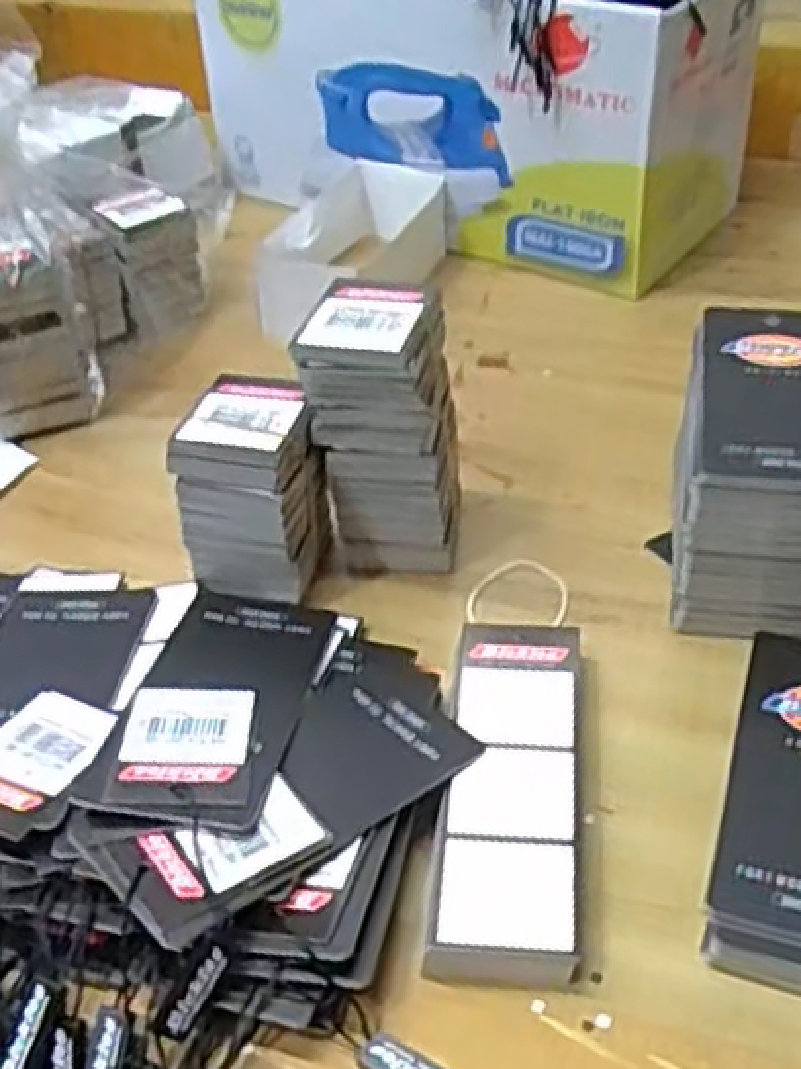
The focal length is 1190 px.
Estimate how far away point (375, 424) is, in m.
0.401
